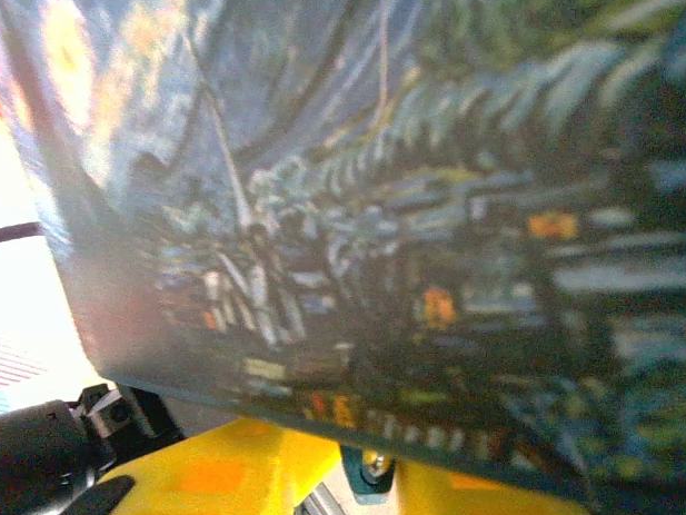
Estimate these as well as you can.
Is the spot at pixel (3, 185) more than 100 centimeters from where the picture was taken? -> Nope
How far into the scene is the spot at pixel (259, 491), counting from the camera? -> 6.1 centimeters
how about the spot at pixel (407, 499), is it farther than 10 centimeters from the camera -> Nope
